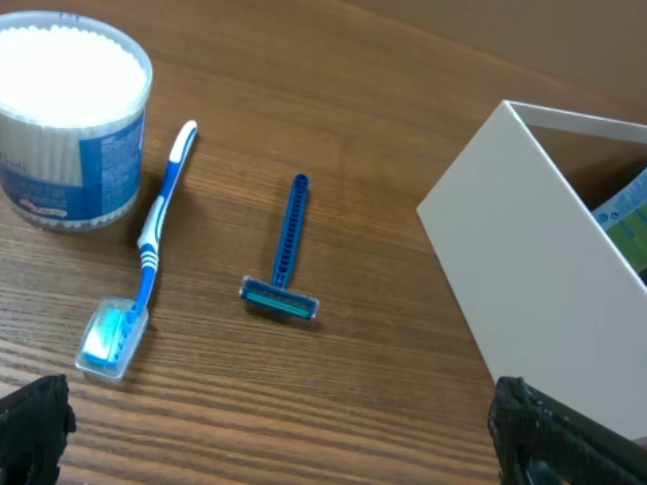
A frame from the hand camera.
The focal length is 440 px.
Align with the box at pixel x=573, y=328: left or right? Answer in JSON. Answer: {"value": "right"}
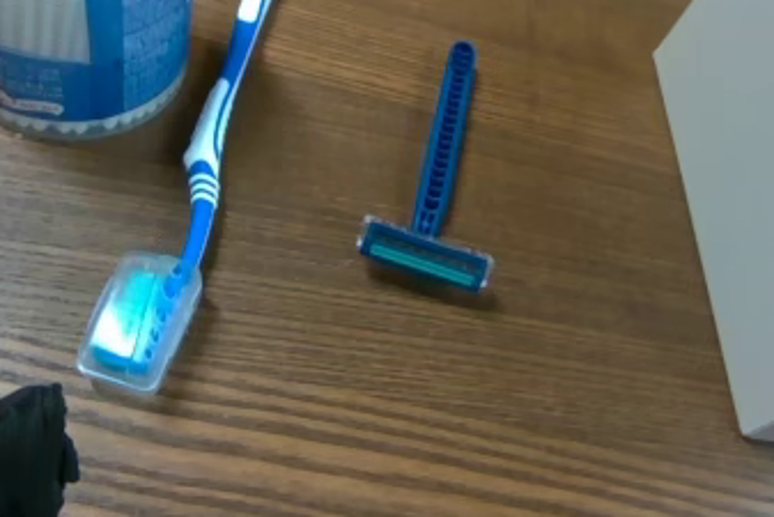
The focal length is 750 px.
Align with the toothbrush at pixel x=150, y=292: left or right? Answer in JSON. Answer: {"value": "left"}
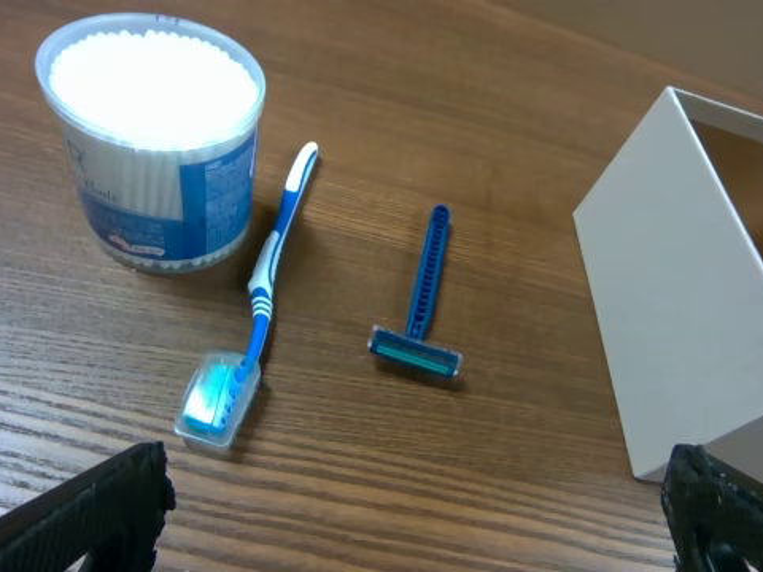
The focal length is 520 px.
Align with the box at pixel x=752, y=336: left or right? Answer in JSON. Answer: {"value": "right"}
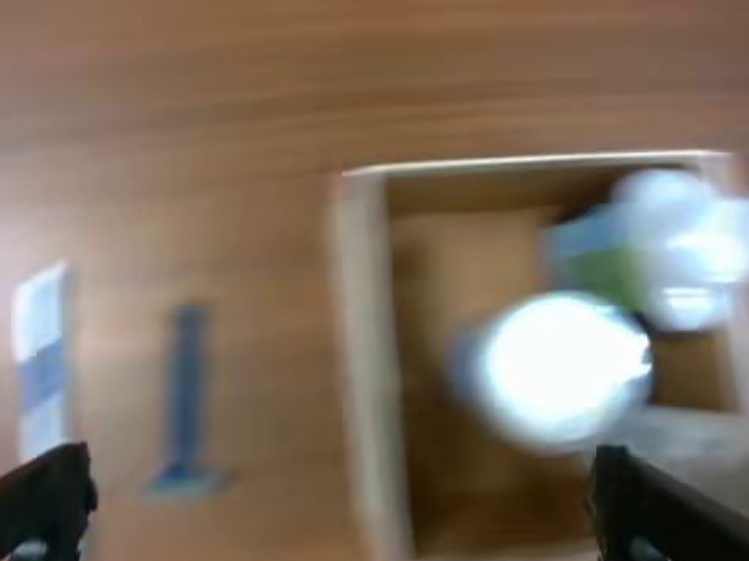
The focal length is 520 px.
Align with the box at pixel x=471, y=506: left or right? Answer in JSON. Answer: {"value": "right"}
